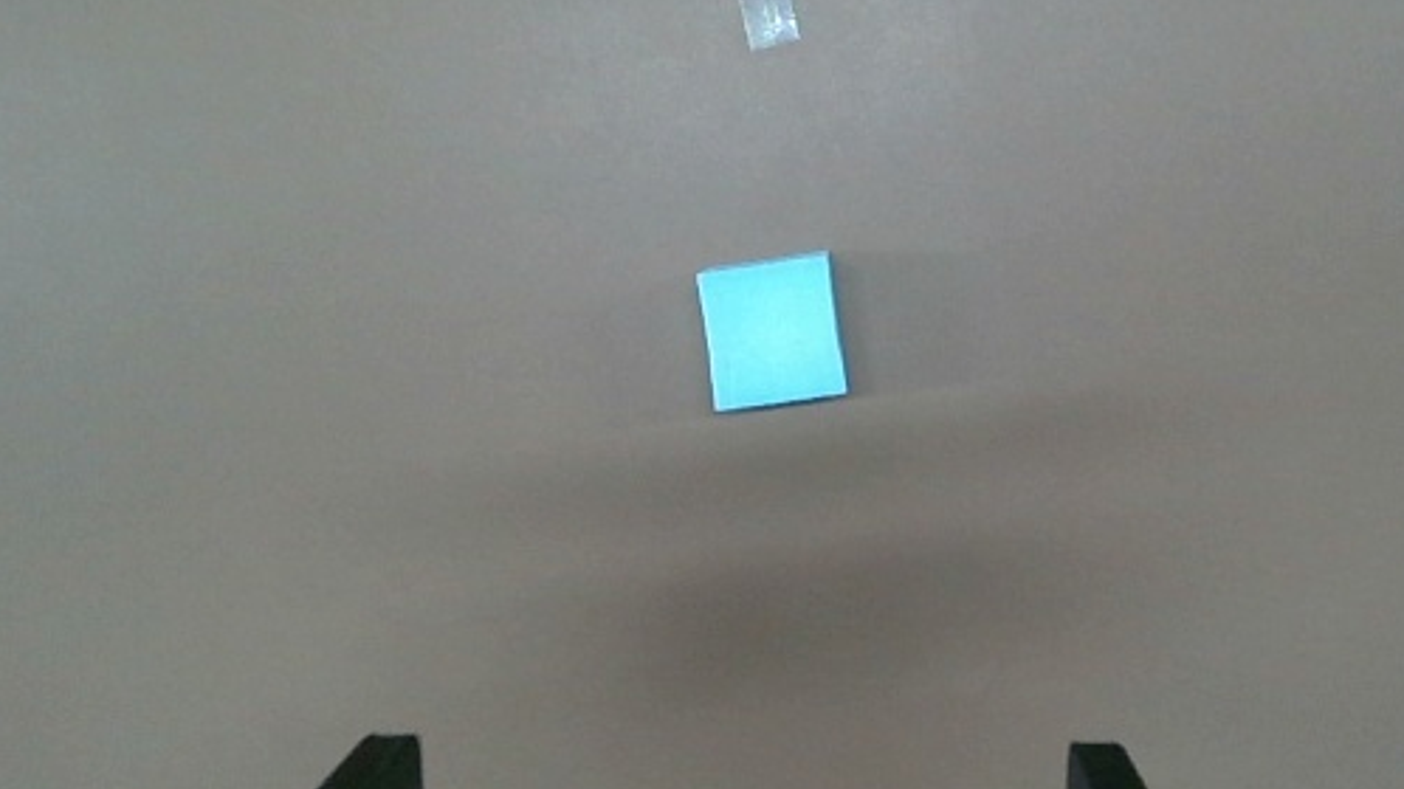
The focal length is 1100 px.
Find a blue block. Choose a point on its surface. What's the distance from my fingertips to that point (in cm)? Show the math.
Where the fingertips would meet: pixel (749, 763), depth ≈ 16.4 cm
Blue block: pixel (768, 311), depth ≈ 48.4 cm
Forward = object depth − fingertip depth = 48.4 − 16.4 = 32.0 cm
Right of the fingertips ≈ -1.2 cm
Down from the fingertips ≈ -7.9 cm
Distance = √(forward² + right² + down²) = √(32.0² + (-1.2)² + (-7.9)²) = 33.0 cm
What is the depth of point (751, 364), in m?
0.488
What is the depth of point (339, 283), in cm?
52.9
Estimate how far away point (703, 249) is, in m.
0.529
